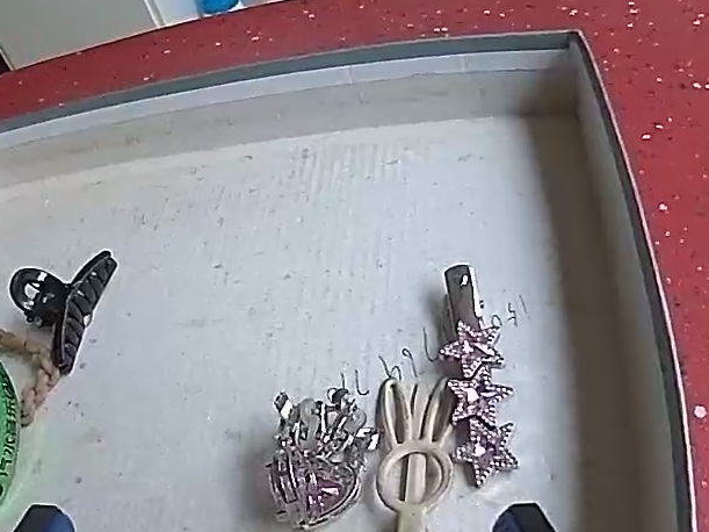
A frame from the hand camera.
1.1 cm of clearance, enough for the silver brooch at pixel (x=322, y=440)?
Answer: Nope.
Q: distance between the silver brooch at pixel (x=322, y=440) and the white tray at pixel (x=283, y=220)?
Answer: Around 9.4 cm.
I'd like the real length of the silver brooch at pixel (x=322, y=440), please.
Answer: Around 3.6 cm.
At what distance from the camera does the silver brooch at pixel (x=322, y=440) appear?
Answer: Around 18.1 cm.
